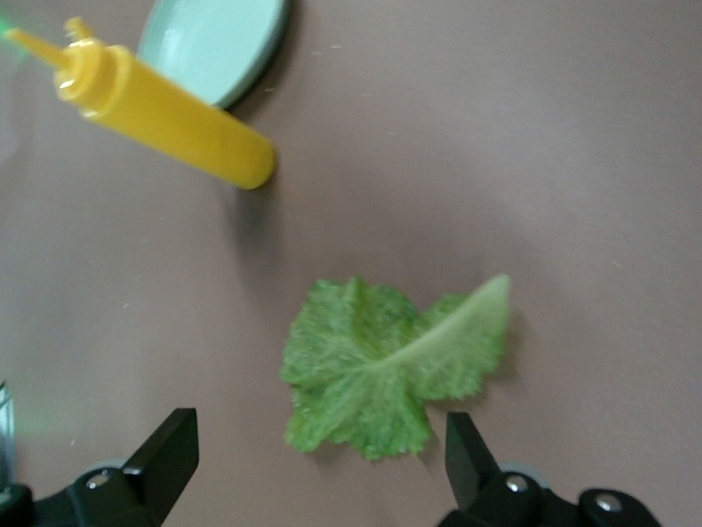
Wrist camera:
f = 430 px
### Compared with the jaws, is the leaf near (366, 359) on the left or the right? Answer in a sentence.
Horizontally, the leaf near (366, 359) is offset from the gripper to the right.

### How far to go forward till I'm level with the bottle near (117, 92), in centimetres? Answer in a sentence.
In the gripper's forward direction, the gap from the tips to the bottle near (117, 92) measures 9.9 cm.

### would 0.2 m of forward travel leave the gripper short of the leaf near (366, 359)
Nope.

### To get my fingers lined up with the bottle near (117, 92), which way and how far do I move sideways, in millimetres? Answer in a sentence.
The side-to-side move that centers the gripper on the bottle near (117, 92) is 125 mm to the left.

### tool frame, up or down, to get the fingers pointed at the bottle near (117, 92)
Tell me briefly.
It's up in the gripper's frame.

